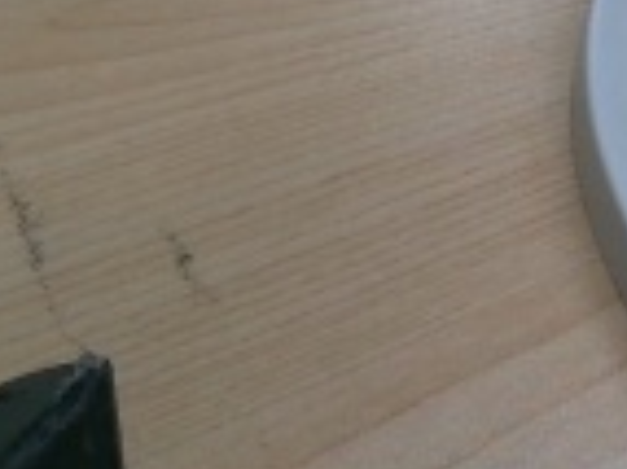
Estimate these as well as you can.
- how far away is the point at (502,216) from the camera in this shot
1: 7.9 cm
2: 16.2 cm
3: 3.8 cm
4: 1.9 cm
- 2: 16.2 cm
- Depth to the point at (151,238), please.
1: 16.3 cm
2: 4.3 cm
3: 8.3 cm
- 1: 16.3 cm
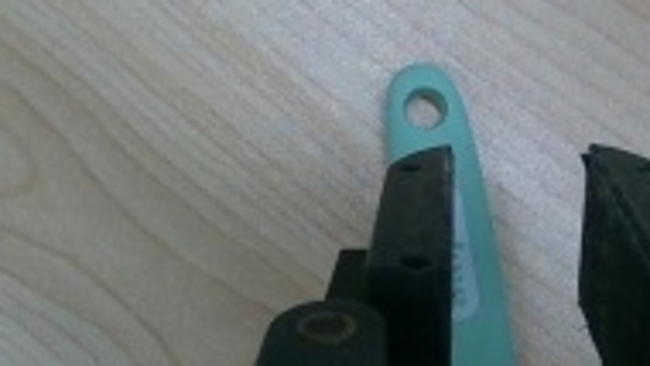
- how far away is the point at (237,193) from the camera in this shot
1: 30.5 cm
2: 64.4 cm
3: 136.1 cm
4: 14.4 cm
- 4: 14.4 cm
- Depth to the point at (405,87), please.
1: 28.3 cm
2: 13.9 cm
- 2: 13.9 cm
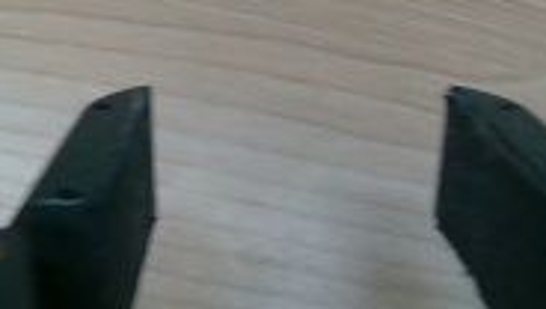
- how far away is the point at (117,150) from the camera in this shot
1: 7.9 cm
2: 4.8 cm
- 1: 7.9 cm
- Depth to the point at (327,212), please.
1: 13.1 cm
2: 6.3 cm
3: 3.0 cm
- 1: 13.1 cm
